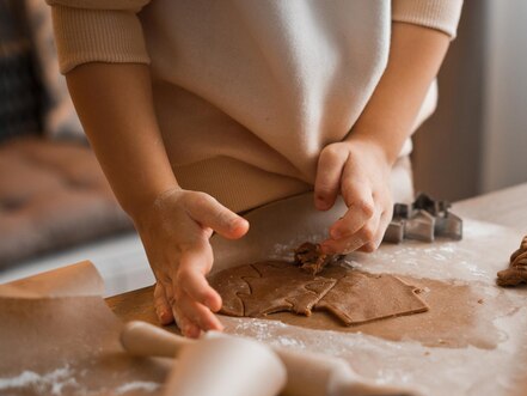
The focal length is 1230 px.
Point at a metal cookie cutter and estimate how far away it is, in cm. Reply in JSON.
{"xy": [423, 221], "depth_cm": 103.3}
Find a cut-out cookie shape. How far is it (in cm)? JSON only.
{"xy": [371, 298], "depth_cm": 91.6}
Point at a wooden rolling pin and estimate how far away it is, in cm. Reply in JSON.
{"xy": [296, 364], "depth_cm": 76.4}
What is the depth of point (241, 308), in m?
0.907
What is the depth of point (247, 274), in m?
0.962
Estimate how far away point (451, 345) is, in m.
0.849
